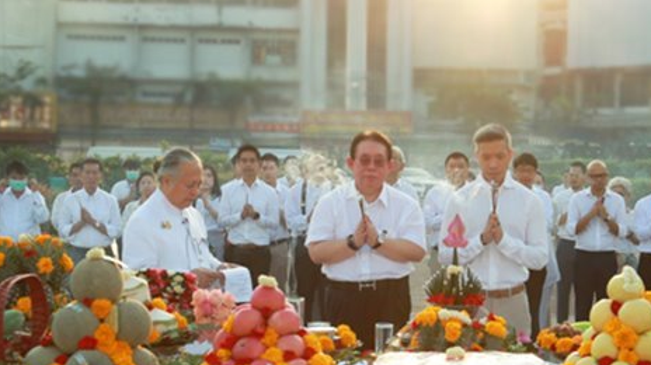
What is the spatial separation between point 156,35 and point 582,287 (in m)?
52.5

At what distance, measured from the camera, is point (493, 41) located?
6391cm

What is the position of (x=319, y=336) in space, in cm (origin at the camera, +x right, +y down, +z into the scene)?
(-2, 47, 347)

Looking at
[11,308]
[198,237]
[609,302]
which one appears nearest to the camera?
[609,302]

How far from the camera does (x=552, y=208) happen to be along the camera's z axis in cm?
1058

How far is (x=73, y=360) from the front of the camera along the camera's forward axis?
9.58ft

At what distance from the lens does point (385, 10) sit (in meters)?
61.9

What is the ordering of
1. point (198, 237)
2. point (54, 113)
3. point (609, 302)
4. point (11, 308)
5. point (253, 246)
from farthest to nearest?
point (54, 113)
point (253, 246)
point (198, 237)
point (11, 308)
point (609, 302)

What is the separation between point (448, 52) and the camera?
2532 inches

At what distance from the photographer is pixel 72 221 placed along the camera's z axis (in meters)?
10.8

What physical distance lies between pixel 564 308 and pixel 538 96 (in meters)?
55.6

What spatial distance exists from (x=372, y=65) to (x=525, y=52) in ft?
29.3

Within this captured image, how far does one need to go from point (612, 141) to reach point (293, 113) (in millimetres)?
16303

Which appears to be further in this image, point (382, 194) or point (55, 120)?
point (55, 120)

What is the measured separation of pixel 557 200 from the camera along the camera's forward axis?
12.9m

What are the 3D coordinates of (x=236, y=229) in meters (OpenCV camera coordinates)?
(-0.82, 0.43, 10.58)

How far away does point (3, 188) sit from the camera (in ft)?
37.9

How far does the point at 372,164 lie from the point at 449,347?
1.73 m

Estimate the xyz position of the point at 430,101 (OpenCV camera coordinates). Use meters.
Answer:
(5.74, -4.43, 62.65)

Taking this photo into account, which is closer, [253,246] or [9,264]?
[9,264]

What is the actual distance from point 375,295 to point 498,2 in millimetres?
60367

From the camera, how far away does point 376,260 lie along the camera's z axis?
5.28 metres

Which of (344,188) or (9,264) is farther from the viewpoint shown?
(344,188)
